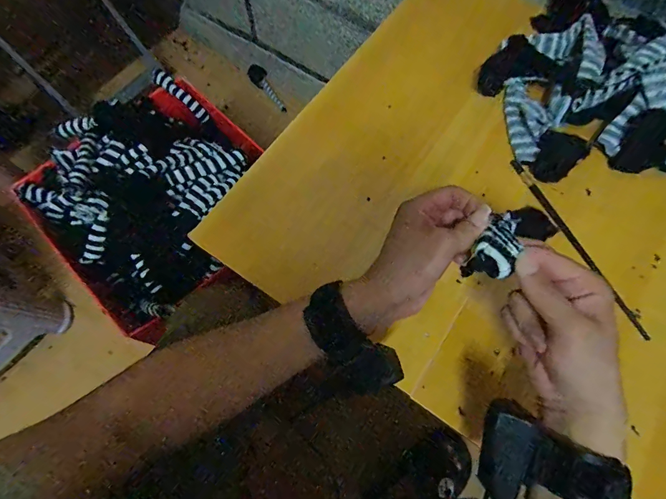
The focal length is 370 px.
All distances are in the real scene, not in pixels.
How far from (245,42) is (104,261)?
2.904ft

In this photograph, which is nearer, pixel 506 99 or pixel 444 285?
pixel 444 285

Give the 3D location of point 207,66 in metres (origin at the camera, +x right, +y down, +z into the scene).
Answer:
(-0.406, -0.595, 1.183)

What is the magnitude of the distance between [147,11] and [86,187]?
713 mm

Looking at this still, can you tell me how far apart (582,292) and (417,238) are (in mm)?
122

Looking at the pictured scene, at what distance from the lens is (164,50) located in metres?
1.11

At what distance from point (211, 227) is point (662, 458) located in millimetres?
506

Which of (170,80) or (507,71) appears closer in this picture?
(507,71)

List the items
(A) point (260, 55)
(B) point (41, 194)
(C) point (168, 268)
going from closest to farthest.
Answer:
(C) point (168, 268) < (B) point (41, 194) < (A) point (260, 55)

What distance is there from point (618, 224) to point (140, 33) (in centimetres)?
119.1

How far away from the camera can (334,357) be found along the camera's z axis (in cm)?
29.6

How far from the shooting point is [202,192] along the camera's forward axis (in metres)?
0.57

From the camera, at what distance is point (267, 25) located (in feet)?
3.33

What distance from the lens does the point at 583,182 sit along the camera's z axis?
44.9cm

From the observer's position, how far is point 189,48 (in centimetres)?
114.3

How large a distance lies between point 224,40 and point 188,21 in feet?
0.36

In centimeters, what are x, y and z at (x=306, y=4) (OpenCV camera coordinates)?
(-6.4, -59.0, 87.8)

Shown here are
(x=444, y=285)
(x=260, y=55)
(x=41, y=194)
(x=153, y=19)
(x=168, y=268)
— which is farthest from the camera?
(x=260, y=55)

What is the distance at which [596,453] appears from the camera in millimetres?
247

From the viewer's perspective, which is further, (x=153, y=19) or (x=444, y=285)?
(x=153, y=19)

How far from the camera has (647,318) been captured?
1.279ft

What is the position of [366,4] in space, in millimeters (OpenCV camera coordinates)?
(72, -519, 771)

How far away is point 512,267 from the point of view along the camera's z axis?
274mm
